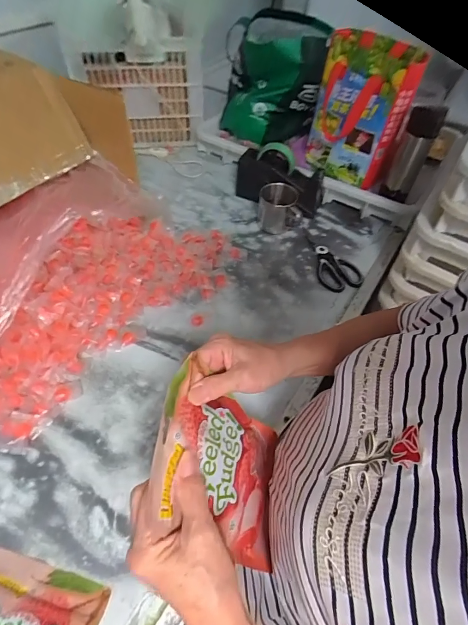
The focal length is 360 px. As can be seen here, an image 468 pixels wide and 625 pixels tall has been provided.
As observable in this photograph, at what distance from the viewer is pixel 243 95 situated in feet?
3.005

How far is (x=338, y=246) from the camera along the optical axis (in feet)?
2.605

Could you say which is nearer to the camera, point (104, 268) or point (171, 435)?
point (171, 435)

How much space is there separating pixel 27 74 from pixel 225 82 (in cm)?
130.2

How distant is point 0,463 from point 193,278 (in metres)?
0.416

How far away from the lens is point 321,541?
0.246 m

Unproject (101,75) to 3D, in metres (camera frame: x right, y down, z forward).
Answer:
(-0.323, -0.577, 0.878)

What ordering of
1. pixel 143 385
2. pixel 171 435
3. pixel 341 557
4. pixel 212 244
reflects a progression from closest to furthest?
pixel 341 557 → pixel 171 435 → pixel 143 385 → pixel 212 244

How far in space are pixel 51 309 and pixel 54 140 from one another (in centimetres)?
31.5

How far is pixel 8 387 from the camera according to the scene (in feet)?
1.688

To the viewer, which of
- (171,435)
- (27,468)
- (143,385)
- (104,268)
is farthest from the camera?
(104,268)

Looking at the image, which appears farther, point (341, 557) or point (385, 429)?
point (385, 429)

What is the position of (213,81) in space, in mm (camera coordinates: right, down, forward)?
(-94, -1037, 1623)

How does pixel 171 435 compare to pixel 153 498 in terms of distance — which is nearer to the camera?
pixel 153 498

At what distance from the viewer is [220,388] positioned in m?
0.353

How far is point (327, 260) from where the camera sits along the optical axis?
0.750 m

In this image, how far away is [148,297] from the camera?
2.169ft

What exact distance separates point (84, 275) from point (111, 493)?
1.148ft

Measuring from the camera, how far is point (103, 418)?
528mm

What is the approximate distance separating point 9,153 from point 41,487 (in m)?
0.559

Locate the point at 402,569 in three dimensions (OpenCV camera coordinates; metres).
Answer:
(0.094, 0.143, 0.201)

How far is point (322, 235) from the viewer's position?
818 millimetres

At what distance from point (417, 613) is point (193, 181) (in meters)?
0.932
